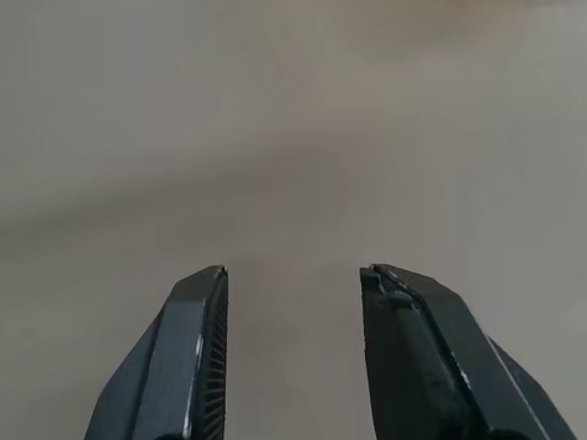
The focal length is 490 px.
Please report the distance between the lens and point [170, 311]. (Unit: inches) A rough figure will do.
3
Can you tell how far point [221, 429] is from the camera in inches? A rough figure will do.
3
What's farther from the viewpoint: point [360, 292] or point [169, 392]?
point [360, 292]
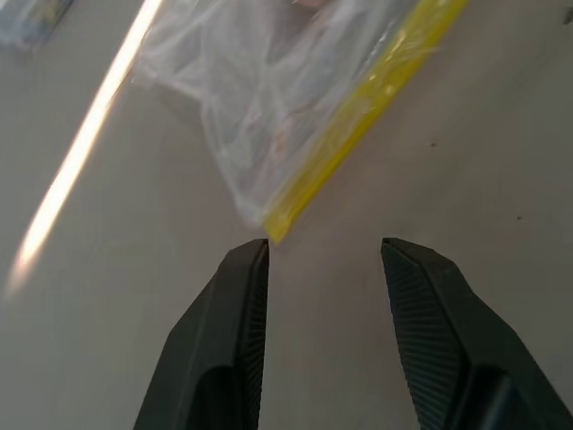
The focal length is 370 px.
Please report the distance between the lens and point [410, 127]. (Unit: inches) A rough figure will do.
5
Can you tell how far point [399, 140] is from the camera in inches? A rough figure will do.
5
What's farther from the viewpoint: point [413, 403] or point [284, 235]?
point [284, 235]
